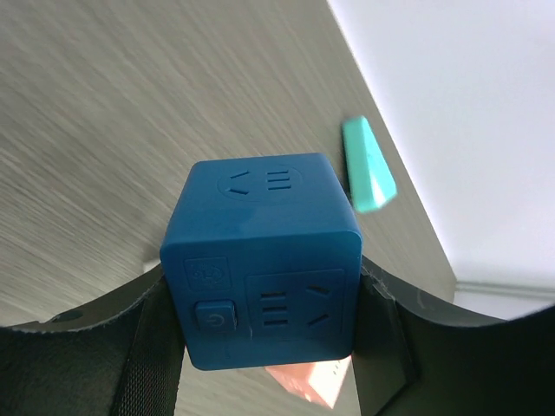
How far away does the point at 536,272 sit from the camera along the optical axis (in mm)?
804

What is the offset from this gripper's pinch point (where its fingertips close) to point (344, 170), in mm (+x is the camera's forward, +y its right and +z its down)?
(340, 98, -75)

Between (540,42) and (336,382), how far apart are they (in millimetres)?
483

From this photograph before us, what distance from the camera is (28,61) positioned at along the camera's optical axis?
0.205m

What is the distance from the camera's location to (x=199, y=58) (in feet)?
0.996

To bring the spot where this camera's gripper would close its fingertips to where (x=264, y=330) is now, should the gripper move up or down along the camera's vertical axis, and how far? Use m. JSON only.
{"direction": "down", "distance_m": 0.020}

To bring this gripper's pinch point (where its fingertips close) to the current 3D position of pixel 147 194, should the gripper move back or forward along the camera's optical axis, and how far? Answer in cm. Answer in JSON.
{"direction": "forward", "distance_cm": 11.2}

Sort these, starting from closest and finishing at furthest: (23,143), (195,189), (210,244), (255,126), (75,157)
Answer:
(210,244) < (195,189) < (23,143) < (75,157) < (255,126)

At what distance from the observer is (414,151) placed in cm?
64.5

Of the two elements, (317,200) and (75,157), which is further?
(75,157)

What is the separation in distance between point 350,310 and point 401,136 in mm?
585

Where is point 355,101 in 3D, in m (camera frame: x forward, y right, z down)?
(0.526, 0.119, -0.168)

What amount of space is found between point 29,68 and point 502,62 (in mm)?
540

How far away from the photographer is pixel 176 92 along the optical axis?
285 mm

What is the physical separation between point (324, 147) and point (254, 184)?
0.352 m

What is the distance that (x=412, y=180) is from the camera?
71.0 centimetres

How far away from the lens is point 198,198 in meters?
0.112

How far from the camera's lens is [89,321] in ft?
0.233

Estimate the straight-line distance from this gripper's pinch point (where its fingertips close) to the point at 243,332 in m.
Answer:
0.047

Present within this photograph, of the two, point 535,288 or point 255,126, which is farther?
point 535,288

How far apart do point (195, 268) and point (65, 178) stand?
0.564ft

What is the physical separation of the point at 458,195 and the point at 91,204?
26.86 inches

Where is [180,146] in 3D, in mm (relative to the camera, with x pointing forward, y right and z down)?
(285, -82, -54)

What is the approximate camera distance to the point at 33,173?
20.5cm

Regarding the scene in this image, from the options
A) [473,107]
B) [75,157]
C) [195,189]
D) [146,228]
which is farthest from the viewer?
[473,107]

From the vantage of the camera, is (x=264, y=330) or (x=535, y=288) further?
(x=535, y=288)

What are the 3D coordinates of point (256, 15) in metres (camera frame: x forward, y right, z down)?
(0.363, -0.024, -0.210)
